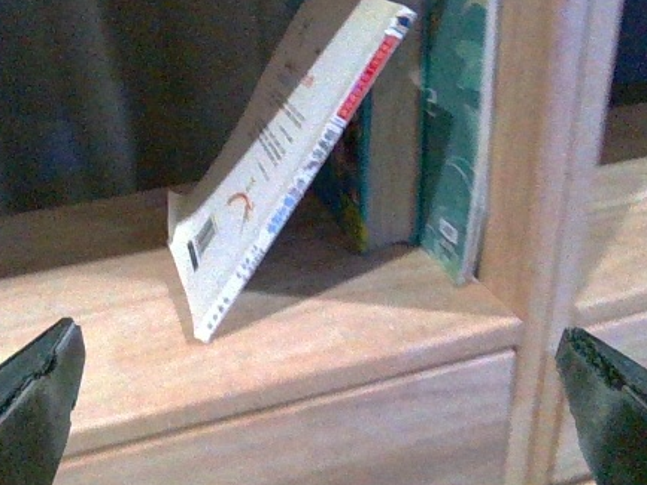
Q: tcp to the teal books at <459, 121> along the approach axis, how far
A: 24.1 cm
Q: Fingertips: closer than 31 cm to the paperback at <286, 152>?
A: yes
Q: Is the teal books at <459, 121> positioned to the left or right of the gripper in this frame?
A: right
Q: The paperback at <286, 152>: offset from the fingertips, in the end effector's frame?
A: 0.3 cm to the right; 6.2 cm down; 22.3 cm forward
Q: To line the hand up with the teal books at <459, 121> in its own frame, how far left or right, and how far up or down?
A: 10.1 cm to the right; 5.0 cm down
